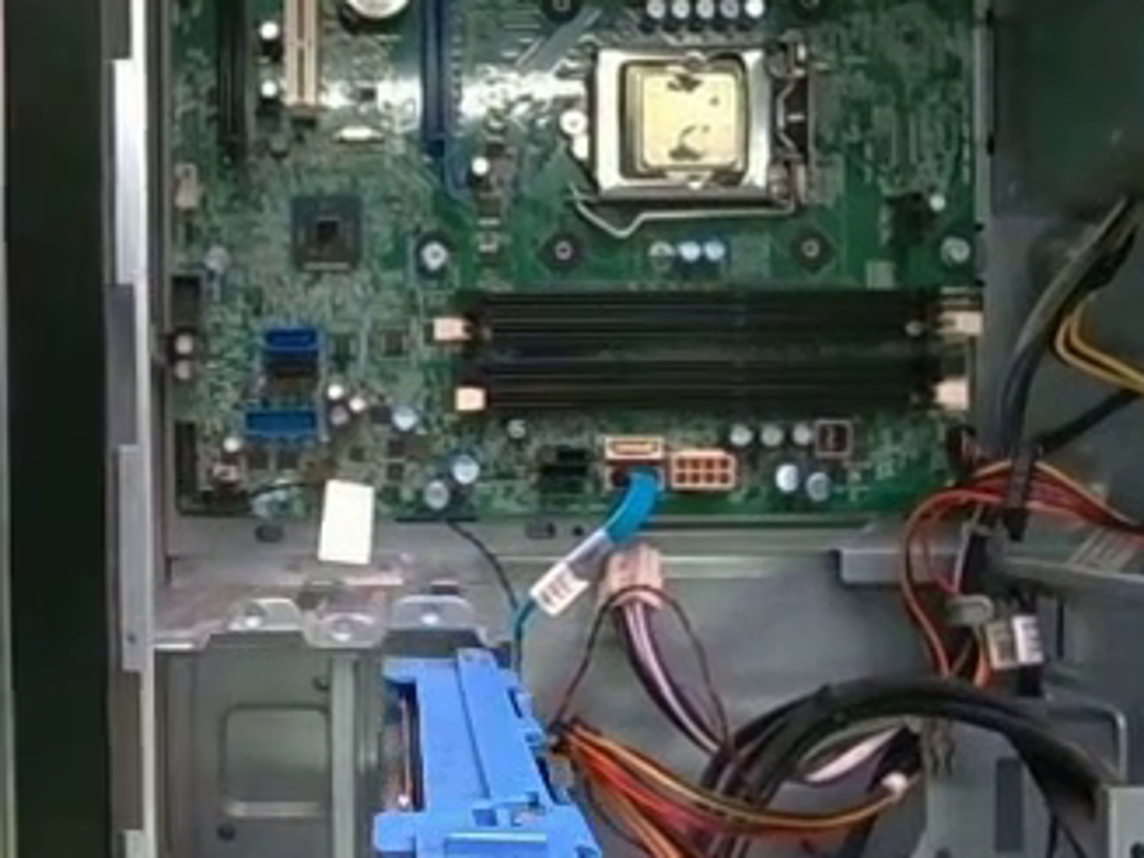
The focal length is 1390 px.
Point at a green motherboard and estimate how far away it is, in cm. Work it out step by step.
Location: (575, 183)
Endpoints: (169, 122), (970, 122)
Span in the image = 970 − 169 = 801 px
True span ≈ 24.5 cm
Depth = focal length × true span / span in the image = 1390 × 24.5 / 801 = 42.5 cm
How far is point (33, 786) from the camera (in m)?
0.270
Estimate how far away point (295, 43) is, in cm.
40.8
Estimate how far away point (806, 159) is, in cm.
41.8
